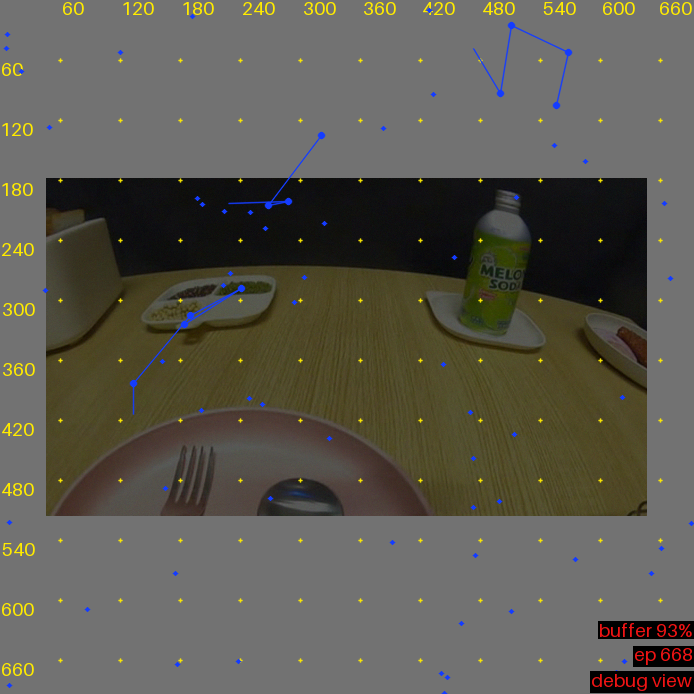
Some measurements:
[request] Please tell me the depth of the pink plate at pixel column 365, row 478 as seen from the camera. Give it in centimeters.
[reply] 19.6 cm
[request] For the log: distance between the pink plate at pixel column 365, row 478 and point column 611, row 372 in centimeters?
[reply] 37.9 cm
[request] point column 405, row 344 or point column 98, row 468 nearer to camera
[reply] Point column 98, row 468
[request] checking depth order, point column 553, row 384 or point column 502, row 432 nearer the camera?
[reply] Point column 502, row 432
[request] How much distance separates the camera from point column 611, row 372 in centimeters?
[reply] 38.3 cm
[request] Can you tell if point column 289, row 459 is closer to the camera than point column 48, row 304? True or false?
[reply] True
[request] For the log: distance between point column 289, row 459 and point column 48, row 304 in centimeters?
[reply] 36.2 cm
